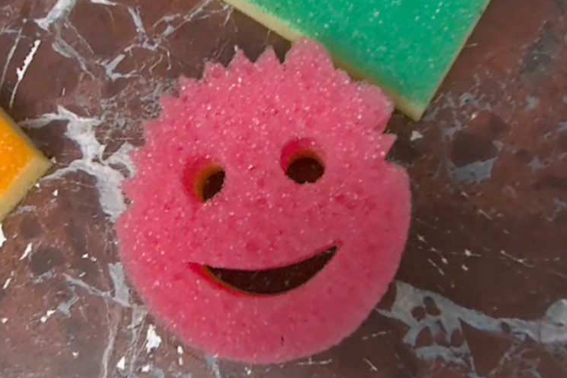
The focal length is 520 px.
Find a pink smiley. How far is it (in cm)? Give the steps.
Pixel: (259, 210)
Edge pixels: (229, 64), (297, 359)
Span in pixels = sqrt((297 - 229)^2 + (359 - 64)^2) = 303 px
True span ≈ 9.8 cm
Distance = focal length * true span / span in pixels = 520 * 9.8 / 303 = 16.8 cm
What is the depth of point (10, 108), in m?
0.237
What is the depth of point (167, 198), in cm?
18.2
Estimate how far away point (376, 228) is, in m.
0.170
